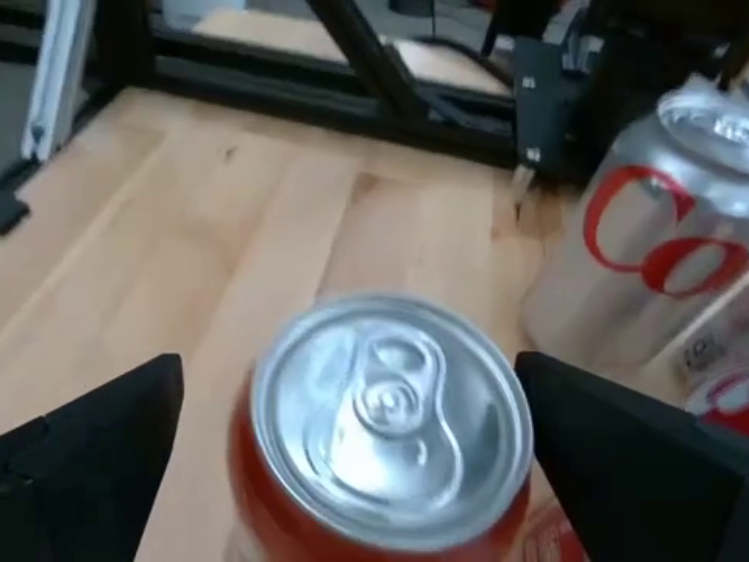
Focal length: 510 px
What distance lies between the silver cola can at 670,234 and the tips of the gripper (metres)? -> The silver cola can at 670,234 is located 0.144 metres from the end effector's fingertips.
